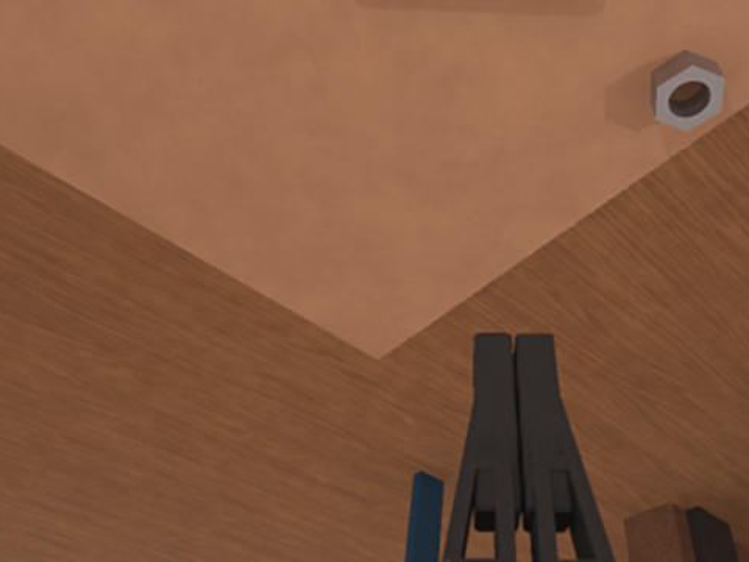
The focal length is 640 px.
For the fingers to line up with the nut, the hand should shift 13 centimeters right.
The range from the camera to the nut is 40 centimeters.
The forward distance from the fingertips along the gripper's axis to the spot at pixel [258, 258] is 29 centimeters.
Along the gripper's pointing direction, the spot at pixel [575, 38] lies ahead of the fingertips by 28 centimeters.
